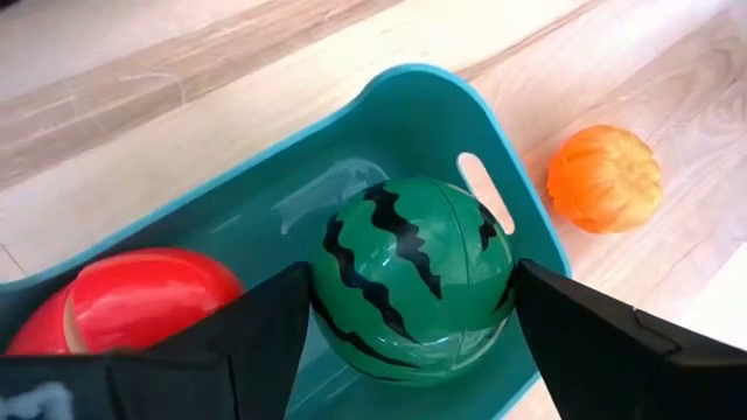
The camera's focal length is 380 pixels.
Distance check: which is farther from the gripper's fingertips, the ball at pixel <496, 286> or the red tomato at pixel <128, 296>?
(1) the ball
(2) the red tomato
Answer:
2
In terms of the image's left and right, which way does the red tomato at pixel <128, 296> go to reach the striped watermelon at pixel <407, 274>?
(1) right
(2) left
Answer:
1
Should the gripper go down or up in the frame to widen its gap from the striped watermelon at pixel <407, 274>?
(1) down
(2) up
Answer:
1
